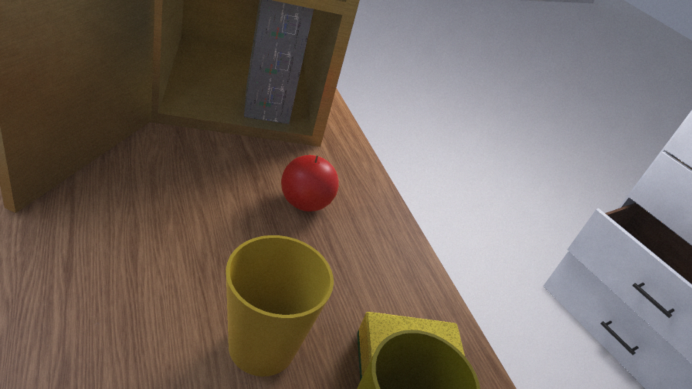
Prompt: Any idea how far the surface at (285, 265) is from the surface at (291, 240)?
Response: Roughly 0.030 m

Prompt: Please compare the surface at (366, 374) and the surface at (285, 265) and say which is nearer to the camera.
Response: The surface at (366, 374)

Prompt: Which sits in front relative to the camera, the surface at (649, 311) or the cup @ (275, 289)?
Response: The cup @ (275, 289)

Prompt: Please tell me the depth of the surface at (79, 0) as seen from the camera.
Response: Roughly 0.512 m

